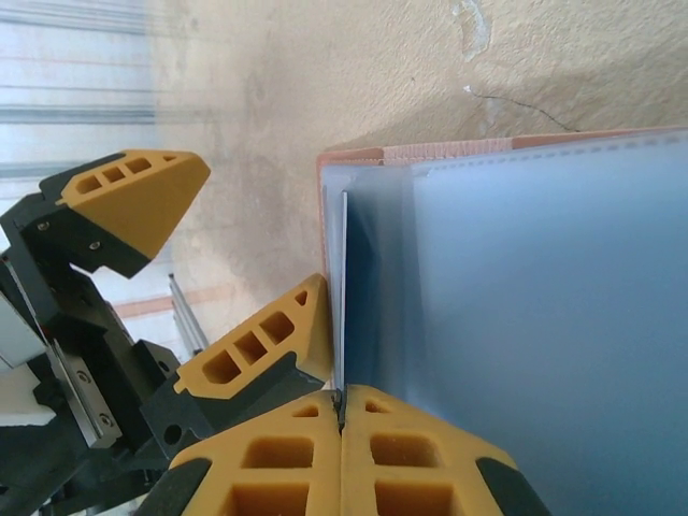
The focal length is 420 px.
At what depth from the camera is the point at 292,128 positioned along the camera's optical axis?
0.615 ft

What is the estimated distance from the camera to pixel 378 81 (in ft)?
0.421

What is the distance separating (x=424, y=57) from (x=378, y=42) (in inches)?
0.86

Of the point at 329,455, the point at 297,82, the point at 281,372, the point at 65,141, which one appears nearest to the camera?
the point at 329,455

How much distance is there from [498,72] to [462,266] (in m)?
0.044

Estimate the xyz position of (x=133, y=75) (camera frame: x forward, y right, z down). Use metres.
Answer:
(0.585, -0.289, -0.250)

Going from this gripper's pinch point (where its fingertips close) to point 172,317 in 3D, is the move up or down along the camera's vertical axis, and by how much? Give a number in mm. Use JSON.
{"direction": "down", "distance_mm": 72}

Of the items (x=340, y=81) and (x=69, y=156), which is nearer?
(x=340, y=81)

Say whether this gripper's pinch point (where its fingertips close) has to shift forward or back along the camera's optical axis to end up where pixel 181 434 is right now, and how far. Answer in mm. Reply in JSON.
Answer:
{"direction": "forward", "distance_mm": 38}

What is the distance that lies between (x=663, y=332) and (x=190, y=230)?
17.18 inches

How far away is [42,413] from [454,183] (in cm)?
15.5

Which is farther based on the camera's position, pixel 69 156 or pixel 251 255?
pixel 69 156

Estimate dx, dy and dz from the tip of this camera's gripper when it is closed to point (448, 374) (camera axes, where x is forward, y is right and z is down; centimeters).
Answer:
(2.0, 2.8, -0.2)

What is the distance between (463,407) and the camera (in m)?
0.111

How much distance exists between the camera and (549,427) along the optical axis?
9.0 centimetres

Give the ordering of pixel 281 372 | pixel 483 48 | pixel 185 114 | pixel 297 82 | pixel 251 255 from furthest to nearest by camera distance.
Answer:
pixel 185 114, pixel 251 255, pixel 297 82, pixel 281 372, pixel 483 48

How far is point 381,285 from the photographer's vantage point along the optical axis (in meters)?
0.135

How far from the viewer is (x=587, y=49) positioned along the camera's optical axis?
0.075 m

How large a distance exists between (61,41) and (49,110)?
8.8 centimetres

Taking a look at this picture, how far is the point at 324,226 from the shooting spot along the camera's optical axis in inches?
6.81

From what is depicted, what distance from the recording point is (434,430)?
0.071m

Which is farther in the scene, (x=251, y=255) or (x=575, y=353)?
(x=251, y=255)

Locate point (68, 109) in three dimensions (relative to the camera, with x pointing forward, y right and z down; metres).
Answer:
(0.560, -0.365, -0.195)

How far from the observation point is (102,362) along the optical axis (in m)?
0.166

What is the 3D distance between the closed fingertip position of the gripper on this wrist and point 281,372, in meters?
0.048

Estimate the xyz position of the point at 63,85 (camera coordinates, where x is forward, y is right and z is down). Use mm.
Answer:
(551, -364, -223)

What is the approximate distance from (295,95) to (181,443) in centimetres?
14.0
